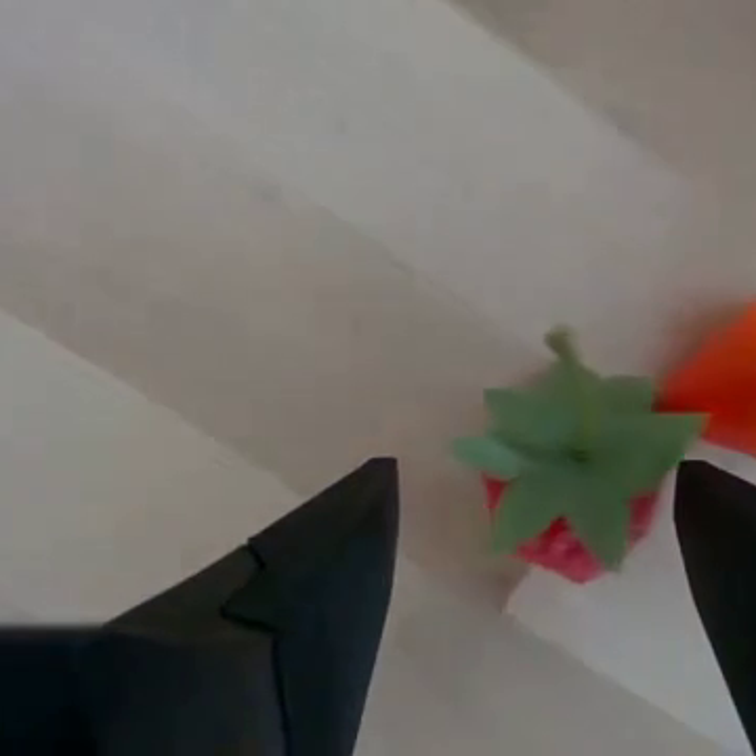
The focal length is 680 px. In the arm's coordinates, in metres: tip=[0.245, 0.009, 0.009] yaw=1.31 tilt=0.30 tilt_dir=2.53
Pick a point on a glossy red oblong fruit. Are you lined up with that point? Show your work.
Glossy red oblong fruit: at (555, 549)
Going straight down, the gripper lands at: (543, 489)
Offset right in the picture ≈ 0.003 m
Offset up in the picture ≈ -0.011 m
Picture right, in the arm's axes = (cos(yaw), sin(yaw)) = (cos(1.31), sin(1.31)) = (0.258, 0.966)
Picture up, in the arm's axes = (-sin(yaw), cos(yaw)) = (-0.966, 0.258)
Move = offset right * picture right + offset up * picture up = 0.003 * (0.258, 0.966) + (-0.011) * (-0.966, 0.258) = (0.011, 0.000) m
Target = tip + move = (0.245, 0.009) + (0.011, 0.000) = (0.256, 0.009) m
Distance to move = sqrt(0.011^2 + 0.000^2) = 0.011 m
Lined up (within 0.02 m)? 0.011 < 0.02, so yes
